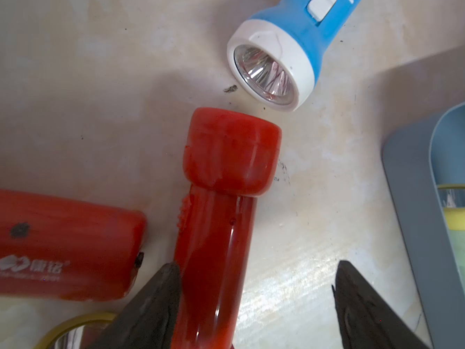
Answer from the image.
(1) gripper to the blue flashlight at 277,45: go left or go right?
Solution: Right
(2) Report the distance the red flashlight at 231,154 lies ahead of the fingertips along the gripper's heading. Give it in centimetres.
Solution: 2.1 centimetres
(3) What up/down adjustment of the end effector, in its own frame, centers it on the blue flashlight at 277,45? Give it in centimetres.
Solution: 7.9 centimetres up
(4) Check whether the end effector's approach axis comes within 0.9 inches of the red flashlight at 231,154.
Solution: No
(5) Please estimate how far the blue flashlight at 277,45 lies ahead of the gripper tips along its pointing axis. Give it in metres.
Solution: 0.043 metres
